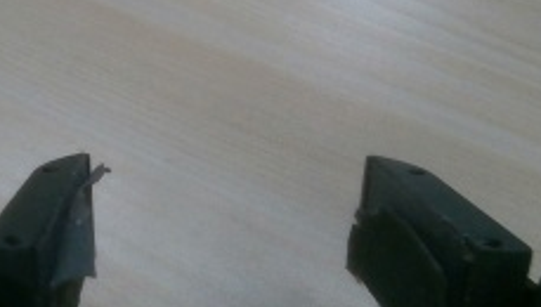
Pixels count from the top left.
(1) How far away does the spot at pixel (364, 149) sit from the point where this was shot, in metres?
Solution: about 0.164 m
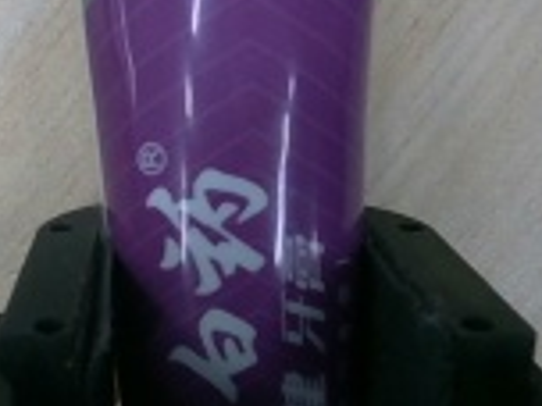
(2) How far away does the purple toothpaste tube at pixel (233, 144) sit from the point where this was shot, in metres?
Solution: about 0.072 m
